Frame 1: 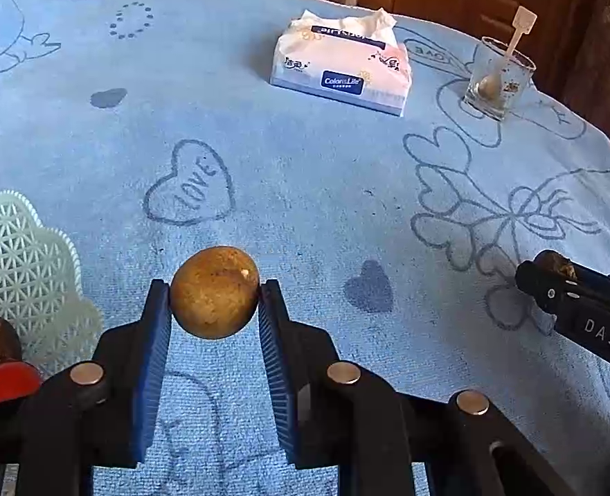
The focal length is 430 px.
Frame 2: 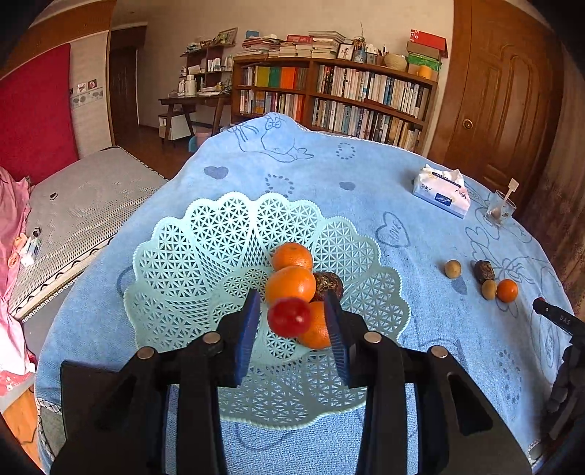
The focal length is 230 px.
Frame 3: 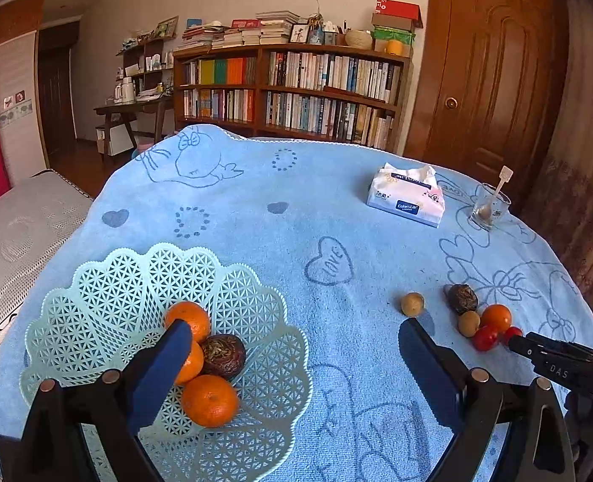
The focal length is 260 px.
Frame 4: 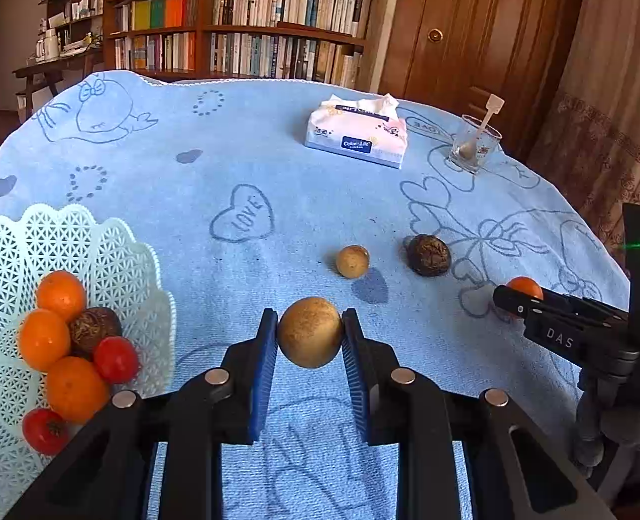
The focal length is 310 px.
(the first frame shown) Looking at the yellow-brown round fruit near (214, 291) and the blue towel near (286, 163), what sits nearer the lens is the yellow-brown round fruit.
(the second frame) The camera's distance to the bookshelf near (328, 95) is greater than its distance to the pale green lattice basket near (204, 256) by 107.6cm.
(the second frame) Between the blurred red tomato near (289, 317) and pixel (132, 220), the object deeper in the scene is pixel (132, 220).
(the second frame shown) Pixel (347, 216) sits 32.0cm from the camera.
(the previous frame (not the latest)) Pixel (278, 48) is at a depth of 115.9cm.
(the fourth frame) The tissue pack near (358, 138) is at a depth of 35.9cm.
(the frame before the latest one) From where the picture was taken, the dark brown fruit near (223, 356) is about 17.5cm away.
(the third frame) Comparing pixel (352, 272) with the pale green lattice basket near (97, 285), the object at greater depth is pixel (352, 272).
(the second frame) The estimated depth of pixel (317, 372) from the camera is 14.5cm.
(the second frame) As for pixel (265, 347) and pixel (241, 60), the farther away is pixel (241, 60).
